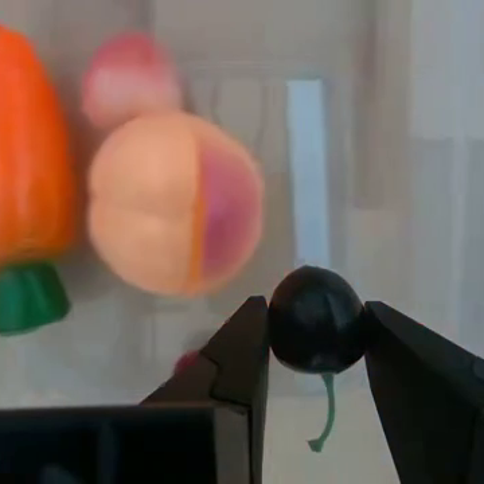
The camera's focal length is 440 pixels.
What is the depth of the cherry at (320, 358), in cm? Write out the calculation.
Actual size ≈ 1.9 cm
Edge pixels: (277, 358), (359, 358)
Apparent size = 359 - 277 = 82 px
Depth = focal length * actual size / apparent size = 440 * 1.9 / 82 = 10.2 cm
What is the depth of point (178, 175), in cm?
11.2
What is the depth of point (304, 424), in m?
0.17
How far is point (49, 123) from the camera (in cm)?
12.8
